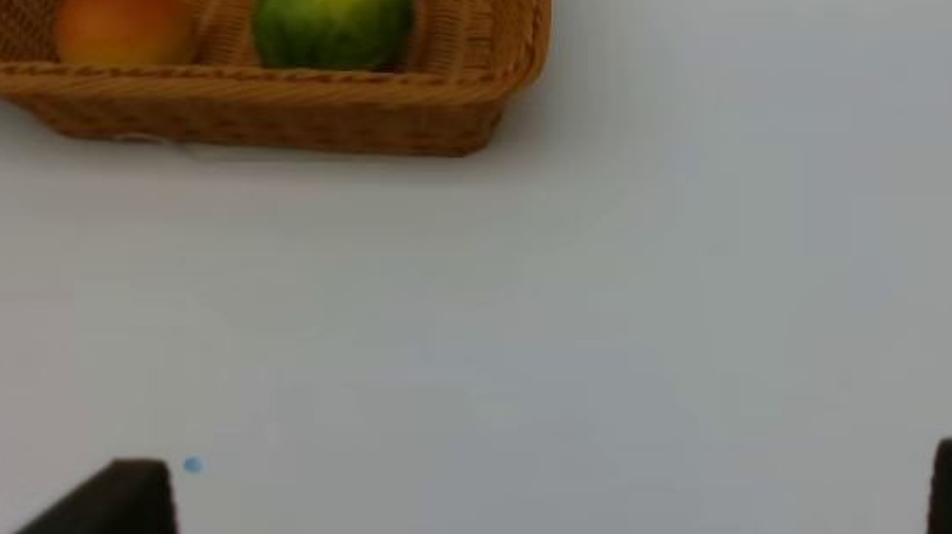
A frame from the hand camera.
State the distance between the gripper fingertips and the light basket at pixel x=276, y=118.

Approx. 421 mm

